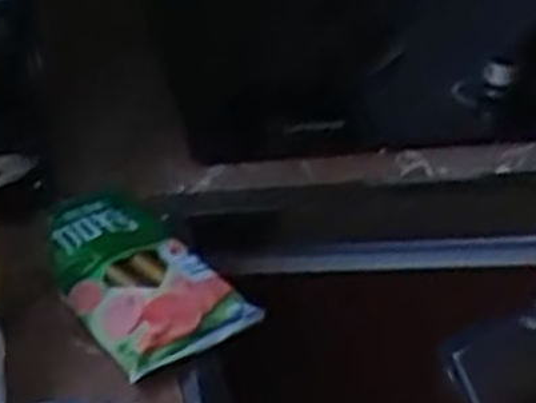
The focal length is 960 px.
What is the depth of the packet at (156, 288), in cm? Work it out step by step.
Edges: (70, 200), (202, 352)
Real size ≈ 15.9 cm
Size in pixels = √((202 − 70)² + (352 − 200)²) = 201 px
Depth = focal length × real size ÷ size in pixels = 960 × 15.9 ÷ 201 = 75.9 cm
